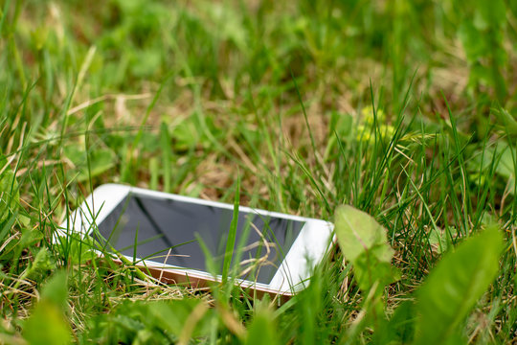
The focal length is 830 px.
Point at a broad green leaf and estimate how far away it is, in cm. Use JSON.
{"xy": [365, 247], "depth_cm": 37.4}
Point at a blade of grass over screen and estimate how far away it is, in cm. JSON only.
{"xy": [232, 234], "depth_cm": 38.7}
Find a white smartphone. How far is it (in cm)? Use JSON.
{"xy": [202, 234], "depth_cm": 43.7}
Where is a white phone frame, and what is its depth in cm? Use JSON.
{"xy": [281, 278], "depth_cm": 40.0}
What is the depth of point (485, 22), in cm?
51.1
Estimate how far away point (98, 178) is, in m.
0.504
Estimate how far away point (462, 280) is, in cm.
32.7
